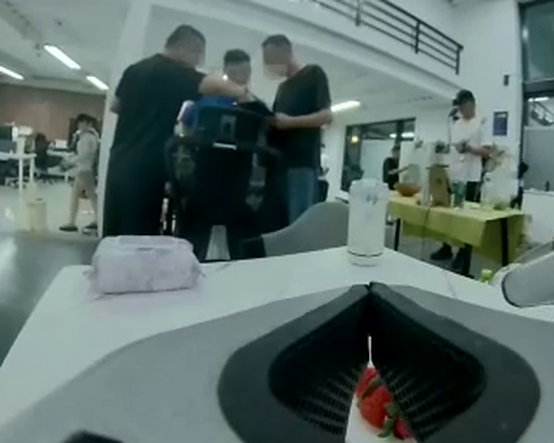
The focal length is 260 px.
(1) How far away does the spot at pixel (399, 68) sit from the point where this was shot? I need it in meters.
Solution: 3.271 meters
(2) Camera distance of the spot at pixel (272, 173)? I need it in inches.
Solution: 50.8 inches
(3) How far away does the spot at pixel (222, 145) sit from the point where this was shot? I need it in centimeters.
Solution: 110.4 centimeters
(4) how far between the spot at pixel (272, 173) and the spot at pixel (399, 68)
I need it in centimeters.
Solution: 341.3 centimeters
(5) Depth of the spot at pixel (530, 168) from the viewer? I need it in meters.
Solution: 3.117 meters
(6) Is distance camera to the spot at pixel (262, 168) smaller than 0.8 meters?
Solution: no
